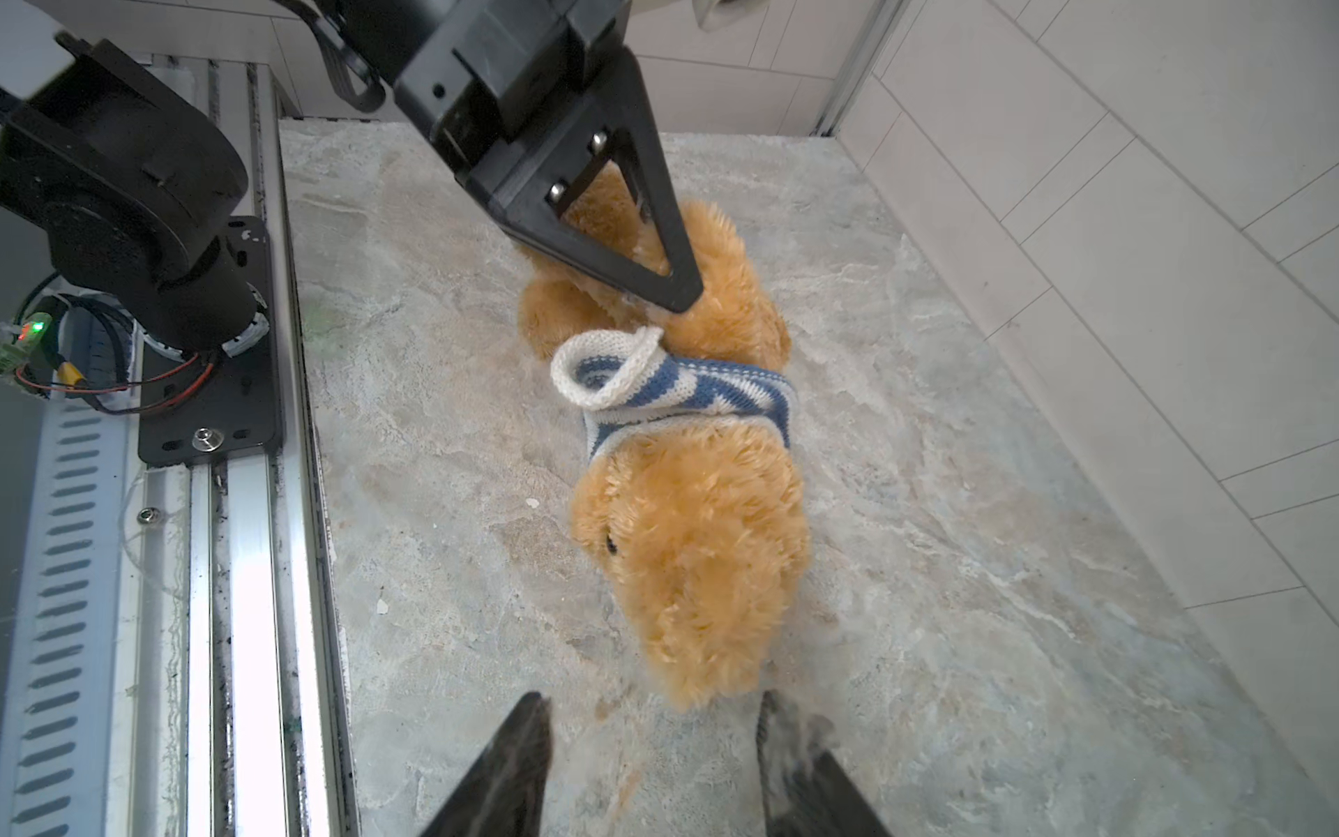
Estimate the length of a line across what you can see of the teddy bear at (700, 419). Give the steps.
Real span ~ 9.7 cm
Opposite edges: (587, 449), (793, 396)
Span in pixels = sqrt((793 - 587)**2 + (449 - 396)**2) = 213 px
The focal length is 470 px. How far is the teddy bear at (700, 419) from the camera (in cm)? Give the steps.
Distance from the camera = focal length * real span / span in pixels = 470 * 9.7 / 213 = 21.4 cm
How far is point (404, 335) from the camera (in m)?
0.378
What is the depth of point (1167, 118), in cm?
43.8
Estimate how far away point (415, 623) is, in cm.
29.2
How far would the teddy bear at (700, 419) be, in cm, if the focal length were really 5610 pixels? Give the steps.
Distance from the camera = focal length * real span / span in pixels = 5610 * 9.7 / 213 = 255.5 cm
